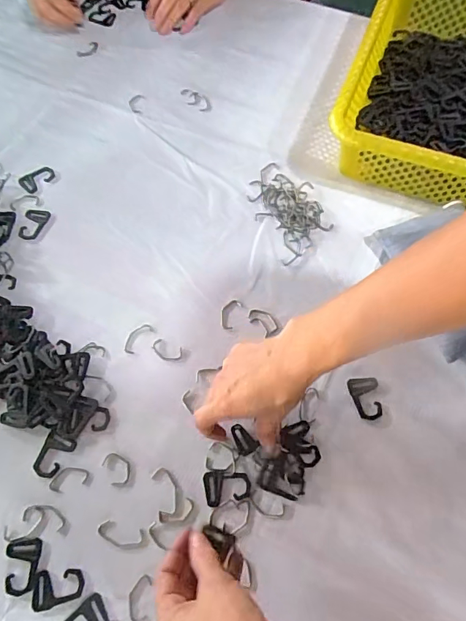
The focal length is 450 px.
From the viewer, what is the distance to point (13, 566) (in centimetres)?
39.3

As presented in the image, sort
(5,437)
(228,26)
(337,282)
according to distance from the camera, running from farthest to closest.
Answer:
(228,26) → (337,282) → (5,437)

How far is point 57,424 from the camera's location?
442mm

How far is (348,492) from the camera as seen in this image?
1.369 ft

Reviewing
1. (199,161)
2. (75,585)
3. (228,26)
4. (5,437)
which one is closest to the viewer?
(75,585)

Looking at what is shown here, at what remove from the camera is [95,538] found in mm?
401

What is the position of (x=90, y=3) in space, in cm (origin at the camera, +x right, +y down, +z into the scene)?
(-22.6, -48.9, 71.9)

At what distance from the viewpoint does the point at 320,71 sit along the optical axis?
65.5 cm

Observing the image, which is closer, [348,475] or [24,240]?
[348,475]

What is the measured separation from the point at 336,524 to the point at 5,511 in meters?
0.300

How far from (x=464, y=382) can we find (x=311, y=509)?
7.75 inches

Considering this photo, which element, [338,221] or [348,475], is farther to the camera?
[338,221]

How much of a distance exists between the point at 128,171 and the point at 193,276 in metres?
0.179

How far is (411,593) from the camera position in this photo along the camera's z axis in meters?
0.385

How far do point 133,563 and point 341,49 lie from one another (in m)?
0.719

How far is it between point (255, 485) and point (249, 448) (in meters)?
0.033

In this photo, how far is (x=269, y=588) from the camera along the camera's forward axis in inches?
15.12

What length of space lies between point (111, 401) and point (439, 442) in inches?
12.73

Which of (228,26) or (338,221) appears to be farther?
(228,26)

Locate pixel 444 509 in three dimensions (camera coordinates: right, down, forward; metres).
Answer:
(0.191, 0.180, 0.410)

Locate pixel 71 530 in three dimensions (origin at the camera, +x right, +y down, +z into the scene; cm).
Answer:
(-14.4, 19.6, 40.5)

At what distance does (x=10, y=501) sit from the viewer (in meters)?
0.415

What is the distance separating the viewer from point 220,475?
423 mm
